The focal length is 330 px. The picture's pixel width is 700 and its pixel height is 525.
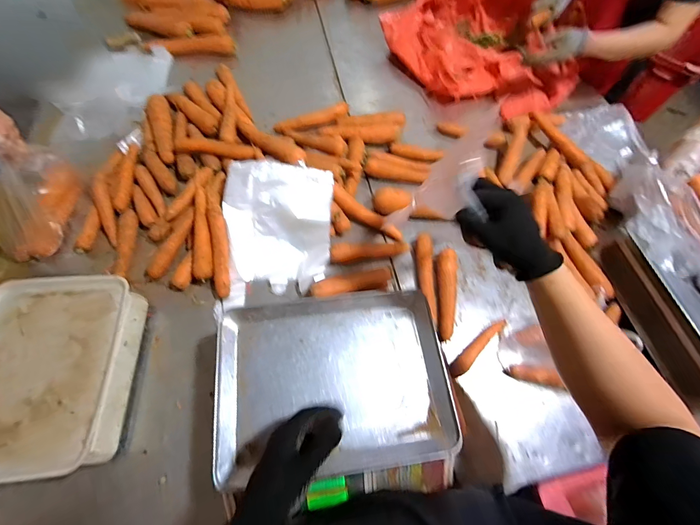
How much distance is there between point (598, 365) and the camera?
1.144 feet

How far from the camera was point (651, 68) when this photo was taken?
156.9cm

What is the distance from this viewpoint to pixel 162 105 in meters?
0.834

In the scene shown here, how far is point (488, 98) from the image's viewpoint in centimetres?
96.2

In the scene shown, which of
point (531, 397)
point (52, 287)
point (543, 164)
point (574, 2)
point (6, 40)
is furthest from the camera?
point (6, 40)

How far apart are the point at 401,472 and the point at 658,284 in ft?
1.870

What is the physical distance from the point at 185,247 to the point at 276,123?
41.0 centimetres

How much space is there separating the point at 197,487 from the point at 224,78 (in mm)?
926

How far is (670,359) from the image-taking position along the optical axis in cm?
61.2

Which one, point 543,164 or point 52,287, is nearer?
point 52,287

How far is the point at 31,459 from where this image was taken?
1.507 ft

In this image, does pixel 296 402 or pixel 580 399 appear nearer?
pixel 580 399

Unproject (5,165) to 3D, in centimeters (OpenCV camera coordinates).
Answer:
(-58.2, -16.4, 55.6)

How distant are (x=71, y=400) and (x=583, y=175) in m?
1.131

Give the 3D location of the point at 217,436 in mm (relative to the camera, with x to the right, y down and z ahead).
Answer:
(-176, 229, 439)

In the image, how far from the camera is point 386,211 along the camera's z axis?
73.2cm

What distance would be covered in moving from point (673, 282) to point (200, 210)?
0.902 m

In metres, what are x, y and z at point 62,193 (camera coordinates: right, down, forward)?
(-0.600, -0.144, 0.687)

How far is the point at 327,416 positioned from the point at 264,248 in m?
0.395

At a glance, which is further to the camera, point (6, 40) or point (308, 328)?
point (6, 40)

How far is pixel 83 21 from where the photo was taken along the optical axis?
129.6 cm

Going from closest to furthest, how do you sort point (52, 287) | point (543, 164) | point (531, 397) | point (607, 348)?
point (607, 348), point (52, 287), point (531, 397), point (543, 164)

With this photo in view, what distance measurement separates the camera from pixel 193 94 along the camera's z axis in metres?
0.860
